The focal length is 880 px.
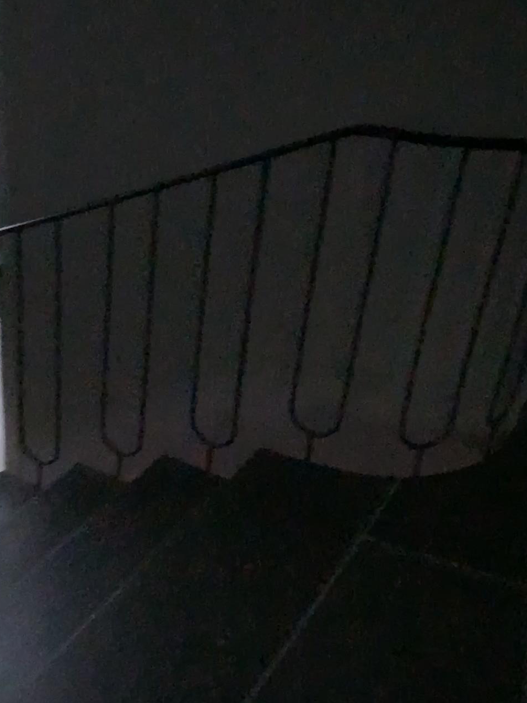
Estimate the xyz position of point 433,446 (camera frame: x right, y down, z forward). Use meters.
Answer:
(0.53, 0.30, 2.75)

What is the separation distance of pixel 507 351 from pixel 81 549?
1292mm

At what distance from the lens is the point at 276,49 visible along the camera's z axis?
236 cm

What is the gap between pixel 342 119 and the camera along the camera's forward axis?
237cm

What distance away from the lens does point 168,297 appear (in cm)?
278

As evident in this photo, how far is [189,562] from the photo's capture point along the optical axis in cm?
196

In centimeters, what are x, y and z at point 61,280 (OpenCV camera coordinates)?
(-68, -24, 297)

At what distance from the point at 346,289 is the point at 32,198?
110 cm

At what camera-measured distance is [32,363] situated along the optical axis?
3214 mm

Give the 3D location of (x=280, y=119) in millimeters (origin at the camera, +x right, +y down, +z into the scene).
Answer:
(48, -646, 2445)

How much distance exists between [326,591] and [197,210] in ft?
4.03

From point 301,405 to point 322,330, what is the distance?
0.27 m

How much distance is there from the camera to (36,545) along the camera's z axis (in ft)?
7.62

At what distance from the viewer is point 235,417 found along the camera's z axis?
2.59 m

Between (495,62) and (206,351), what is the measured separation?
127 cm

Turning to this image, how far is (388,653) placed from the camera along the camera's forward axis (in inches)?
70.0

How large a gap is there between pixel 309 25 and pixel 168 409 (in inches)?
52.5

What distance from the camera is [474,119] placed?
2.24m
